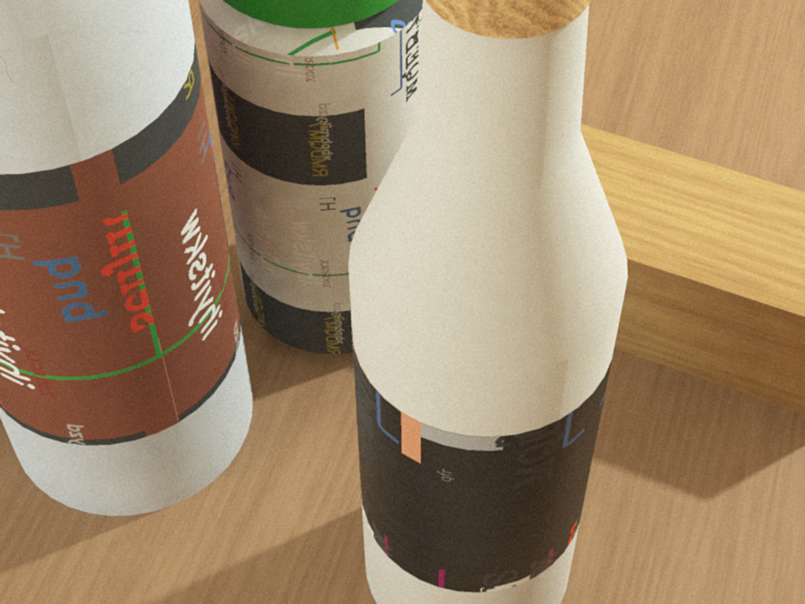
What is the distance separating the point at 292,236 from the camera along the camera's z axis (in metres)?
0.40

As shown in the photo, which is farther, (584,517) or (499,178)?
(584,517)

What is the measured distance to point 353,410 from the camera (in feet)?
1.44

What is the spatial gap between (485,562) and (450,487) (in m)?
0.04

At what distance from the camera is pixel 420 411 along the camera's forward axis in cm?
29.7

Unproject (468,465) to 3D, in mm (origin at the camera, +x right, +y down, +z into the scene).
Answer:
(15, 36, 308)

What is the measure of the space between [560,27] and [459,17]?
0.66 inches

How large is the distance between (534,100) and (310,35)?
11.7 cm

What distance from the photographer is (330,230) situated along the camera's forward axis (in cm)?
39.8

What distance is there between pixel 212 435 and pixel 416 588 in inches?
3.23

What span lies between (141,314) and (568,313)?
0.398 feet

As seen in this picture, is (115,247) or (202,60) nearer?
(115,247)

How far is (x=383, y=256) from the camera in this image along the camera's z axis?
0.919ft

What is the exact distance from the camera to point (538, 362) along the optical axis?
28.0cm

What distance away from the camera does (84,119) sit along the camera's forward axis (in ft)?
0.96

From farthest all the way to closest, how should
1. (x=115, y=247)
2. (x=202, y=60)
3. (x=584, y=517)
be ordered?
(x=202, y=60) → (x=584, y=517) → (x=115, y=247)

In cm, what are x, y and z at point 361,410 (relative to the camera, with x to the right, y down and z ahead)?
(-1.0, 2.5, 32.6)

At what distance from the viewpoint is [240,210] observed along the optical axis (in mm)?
411

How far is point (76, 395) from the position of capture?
365 millimetres

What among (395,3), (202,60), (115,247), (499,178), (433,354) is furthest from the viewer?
(202,60)

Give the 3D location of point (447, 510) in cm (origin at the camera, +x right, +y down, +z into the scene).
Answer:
(1.1, 4.9, 32.6)

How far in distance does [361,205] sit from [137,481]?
0.10m

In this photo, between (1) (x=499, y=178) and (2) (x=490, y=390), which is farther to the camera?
(2) (x=490, y=390)
